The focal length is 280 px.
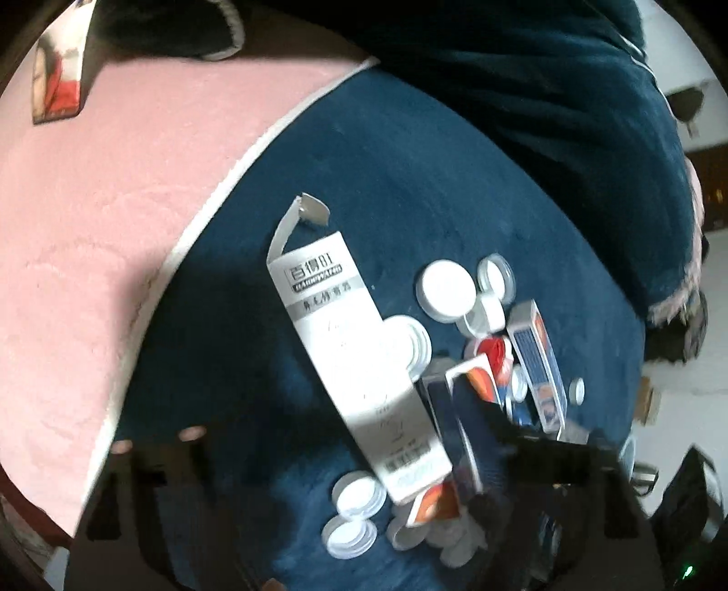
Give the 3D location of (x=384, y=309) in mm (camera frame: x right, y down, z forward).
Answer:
(13, 4, 168)

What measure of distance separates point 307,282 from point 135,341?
93 millimetres

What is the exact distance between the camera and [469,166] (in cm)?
23.8

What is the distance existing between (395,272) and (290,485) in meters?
0.142

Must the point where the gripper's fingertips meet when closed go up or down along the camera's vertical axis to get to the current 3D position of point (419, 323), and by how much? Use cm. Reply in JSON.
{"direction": "up", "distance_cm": 2.2}

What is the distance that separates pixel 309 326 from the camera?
0.400 ft

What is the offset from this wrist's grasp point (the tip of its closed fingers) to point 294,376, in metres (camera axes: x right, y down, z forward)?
(-0.035, 0.003, 0.008)

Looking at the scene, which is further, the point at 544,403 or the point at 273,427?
the point at 544,403

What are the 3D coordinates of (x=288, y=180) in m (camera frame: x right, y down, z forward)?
(-0.045, -0.074, 0.154)

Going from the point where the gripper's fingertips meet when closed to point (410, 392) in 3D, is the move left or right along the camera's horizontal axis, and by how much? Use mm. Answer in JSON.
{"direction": "right", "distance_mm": 23}

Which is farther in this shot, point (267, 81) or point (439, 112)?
point (439, 112)

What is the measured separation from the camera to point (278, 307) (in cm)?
14.0

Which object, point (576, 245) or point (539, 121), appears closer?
point (539, 121)

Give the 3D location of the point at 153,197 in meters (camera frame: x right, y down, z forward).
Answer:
(-0.114, -0.057, 0.113)

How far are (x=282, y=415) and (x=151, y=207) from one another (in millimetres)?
132

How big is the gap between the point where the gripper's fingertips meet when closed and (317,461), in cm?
5.8

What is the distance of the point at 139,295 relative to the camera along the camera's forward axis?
0.106m

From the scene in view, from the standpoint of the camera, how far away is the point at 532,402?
0.227 m

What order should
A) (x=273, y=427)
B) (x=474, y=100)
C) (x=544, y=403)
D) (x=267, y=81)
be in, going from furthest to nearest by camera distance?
(x=474, y=100) → (x=544, y=403) → (x=267, y=81) → (x=273, y=427)

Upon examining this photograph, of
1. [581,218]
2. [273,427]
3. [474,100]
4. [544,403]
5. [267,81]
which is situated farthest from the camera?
[581,218]

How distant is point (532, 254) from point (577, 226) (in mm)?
191

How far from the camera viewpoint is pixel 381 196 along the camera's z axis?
182mm

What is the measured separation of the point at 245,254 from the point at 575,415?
0.409m

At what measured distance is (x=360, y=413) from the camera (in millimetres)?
121

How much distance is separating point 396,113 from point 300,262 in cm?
18.4

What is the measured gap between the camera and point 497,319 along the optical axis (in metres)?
0.178

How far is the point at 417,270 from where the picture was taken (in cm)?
18.4
